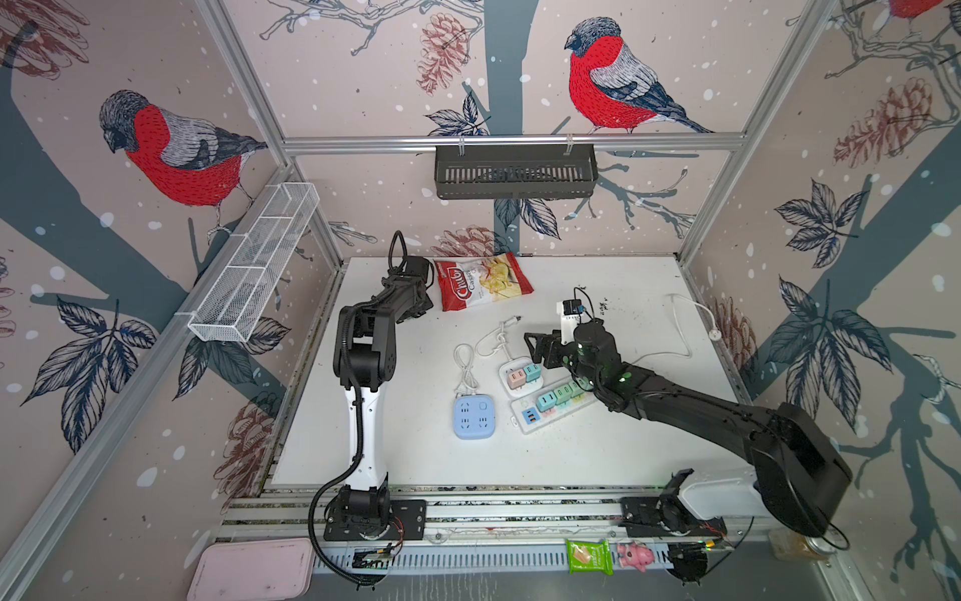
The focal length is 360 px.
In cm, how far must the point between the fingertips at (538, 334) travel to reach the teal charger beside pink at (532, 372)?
10.4
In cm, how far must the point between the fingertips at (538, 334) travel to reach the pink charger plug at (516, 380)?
12.7
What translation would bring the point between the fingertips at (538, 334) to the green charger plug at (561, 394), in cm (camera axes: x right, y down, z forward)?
5.3, 14.0, 0.2
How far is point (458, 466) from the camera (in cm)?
83.3
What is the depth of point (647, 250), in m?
1.263
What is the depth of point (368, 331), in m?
0.664
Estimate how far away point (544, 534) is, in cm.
73.8
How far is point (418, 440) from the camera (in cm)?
87.4
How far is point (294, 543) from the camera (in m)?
0.699
